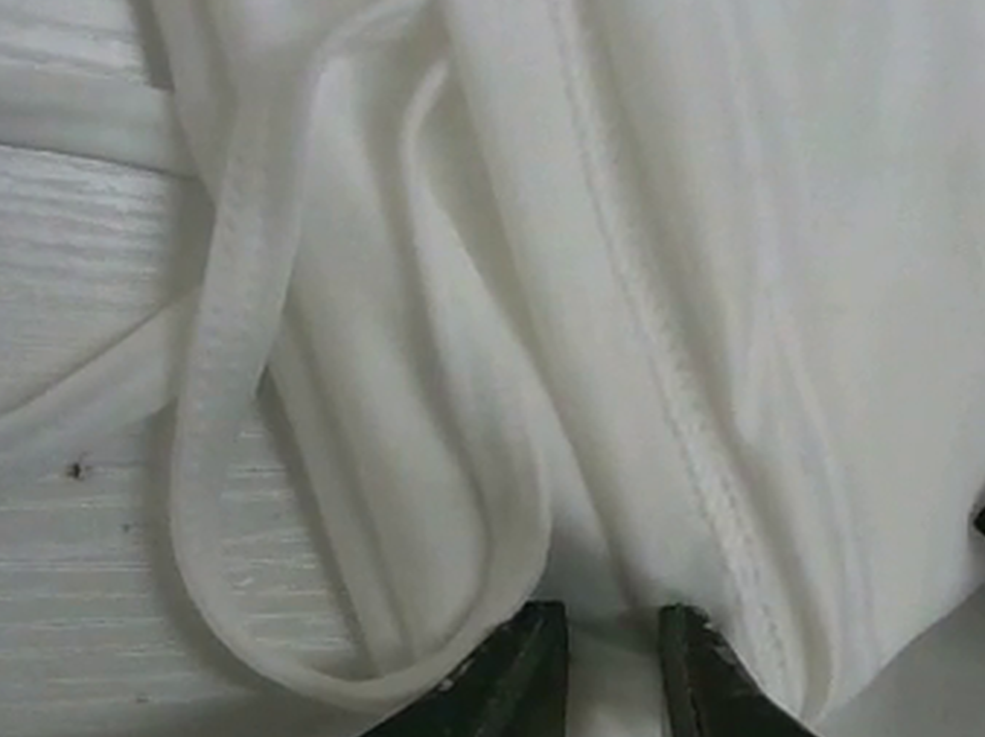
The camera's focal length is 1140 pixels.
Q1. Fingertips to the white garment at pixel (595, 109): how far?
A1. 6.5 centimeters

